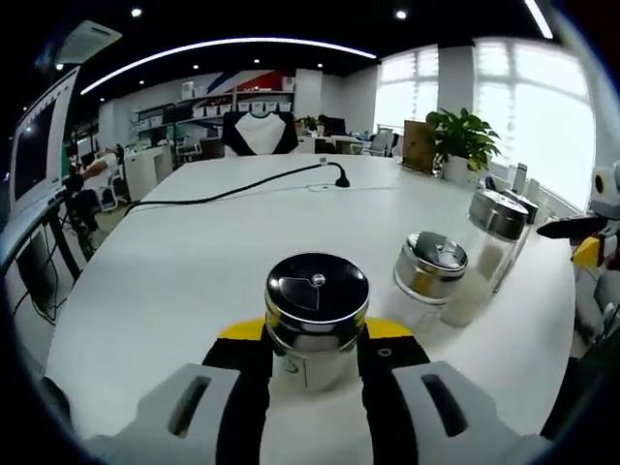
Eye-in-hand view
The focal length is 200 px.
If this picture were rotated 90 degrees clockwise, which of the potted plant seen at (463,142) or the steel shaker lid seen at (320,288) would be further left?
the steel shaker lid
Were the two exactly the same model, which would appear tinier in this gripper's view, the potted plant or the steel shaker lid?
the potted plant
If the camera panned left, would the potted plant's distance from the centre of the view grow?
yes
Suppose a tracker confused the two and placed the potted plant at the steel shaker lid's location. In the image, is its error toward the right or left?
left
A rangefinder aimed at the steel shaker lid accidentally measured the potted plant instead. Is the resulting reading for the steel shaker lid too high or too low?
too high
